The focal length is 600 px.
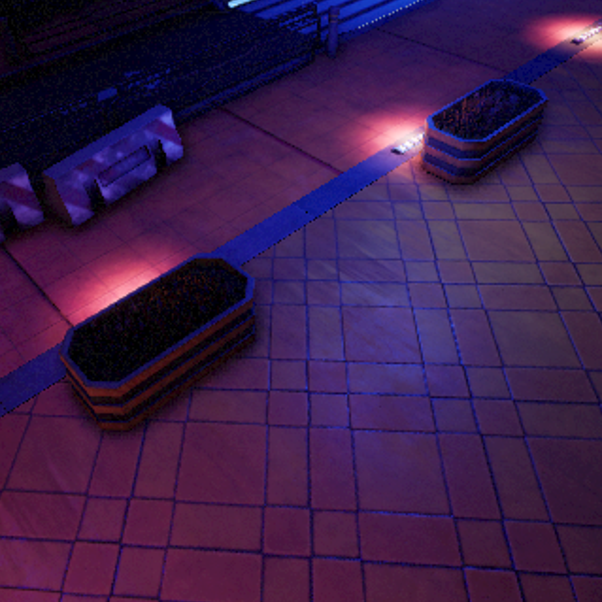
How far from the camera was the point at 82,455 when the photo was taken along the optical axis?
20.7 ft

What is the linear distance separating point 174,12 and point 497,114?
9446mm

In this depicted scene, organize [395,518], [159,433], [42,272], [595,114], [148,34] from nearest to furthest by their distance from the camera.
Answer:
[395,518] → [159,433] → [42,272] → [595,114] → [148,34]

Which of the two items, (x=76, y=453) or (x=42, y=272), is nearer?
(x=76, y=453)

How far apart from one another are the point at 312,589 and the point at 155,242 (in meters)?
5.04

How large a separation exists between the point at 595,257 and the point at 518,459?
352cm

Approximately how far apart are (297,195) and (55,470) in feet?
17.7

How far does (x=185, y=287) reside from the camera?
22.5 ft

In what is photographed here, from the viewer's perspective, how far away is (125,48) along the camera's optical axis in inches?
541

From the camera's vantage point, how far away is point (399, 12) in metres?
14.7

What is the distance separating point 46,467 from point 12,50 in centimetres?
1035

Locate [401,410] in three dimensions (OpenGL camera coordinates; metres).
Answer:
(1.02, -1.15, -6.91)

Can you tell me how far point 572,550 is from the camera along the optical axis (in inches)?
237

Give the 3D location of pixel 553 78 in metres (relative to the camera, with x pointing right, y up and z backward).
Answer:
(4.91, 4.47, -12.32)

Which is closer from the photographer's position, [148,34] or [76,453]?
[76,453]

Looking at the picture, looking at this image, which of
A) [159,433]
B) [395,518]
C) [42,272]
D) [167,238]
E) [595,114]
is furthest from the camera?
[595,114]

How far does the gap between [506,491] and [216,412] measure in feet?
9.78

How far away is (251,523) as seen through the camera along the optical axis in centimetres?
597

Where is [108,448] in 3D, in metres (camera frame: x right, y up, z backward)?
(-2.08, -1.54, -6.39)

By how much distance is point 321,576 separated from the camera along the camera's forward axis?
5.70m

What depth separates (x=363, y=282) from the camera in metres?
8.23

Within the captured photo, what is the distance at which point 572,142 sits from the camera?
10694 millimetres
